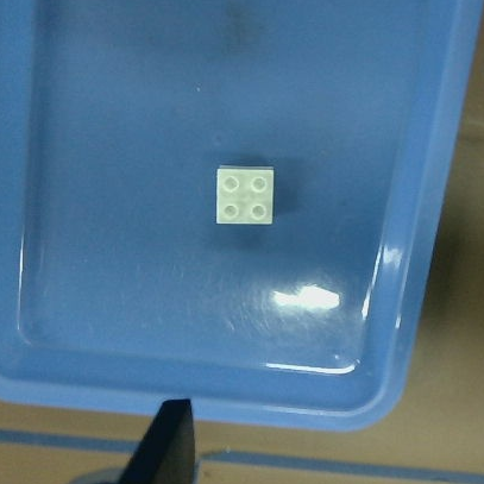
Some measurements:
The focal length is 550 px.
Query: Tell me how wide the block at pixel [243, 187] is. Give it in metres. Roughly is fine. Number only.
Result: 0.03
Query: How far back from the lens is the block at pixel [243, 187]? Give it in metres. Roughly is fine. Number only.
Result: 0.32
